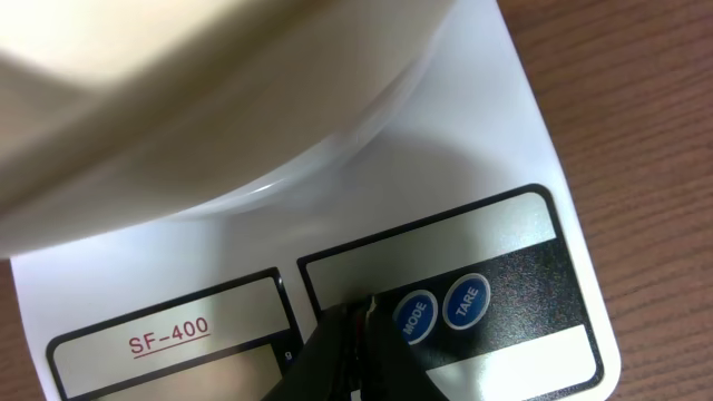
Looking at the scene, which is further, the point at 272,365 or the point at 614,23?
the point at 614,23

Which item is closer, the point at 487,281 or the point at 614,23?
the point at 487,281

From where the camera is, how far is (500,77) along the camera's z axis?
94 mm

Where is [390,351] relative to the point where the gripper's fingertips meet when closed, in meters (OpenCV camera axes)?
(0.007, -0.005, -0.026)

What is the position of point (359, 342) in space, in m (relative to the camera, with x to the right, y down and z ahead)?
(0.000, 0.034, 0.087)

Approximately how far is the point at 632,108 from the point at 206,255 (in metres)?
0.134

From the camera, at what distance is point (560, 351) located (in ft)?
0.303

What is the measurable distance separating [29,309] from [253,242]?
65 millimetres

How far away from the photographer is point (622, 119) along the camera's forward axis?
0.112 m

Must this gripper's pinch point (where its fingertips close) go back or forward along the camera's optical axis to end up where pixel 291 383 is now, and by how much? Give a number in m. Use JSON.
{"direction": "back", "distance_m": 0.037}

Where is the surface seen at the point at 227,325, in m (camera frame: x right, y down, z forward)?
(-0.035, 0.033, 0.095)

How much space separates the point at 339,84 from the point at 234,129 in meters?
0.033

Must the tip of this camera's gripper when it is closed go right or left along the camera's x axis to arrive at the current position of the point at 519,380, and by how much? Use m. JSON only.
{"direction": "right", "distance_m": 0.042}

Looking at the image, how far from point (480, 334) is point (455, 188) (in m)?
0.038

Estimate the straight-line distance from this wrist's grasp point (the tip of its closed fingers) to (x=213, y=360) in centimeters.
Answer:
3.9

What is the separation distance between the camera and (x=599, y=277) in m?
0.108

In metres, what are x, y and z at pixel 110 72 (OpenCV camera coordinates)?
(-0.079, -0.041, 0.114)

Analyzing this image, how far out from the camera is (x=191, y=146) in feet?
0.341

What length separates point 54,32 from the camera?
117mm

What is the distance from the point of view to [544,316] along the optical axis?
0.303 ft

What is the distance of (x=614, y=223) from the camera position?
109 millimetres

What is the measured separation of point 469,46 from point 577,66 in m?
0.045

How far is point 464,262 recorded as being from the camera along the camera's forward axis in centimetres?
9.3

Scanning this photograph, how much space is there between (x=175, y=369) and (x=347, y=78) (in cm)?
9.2
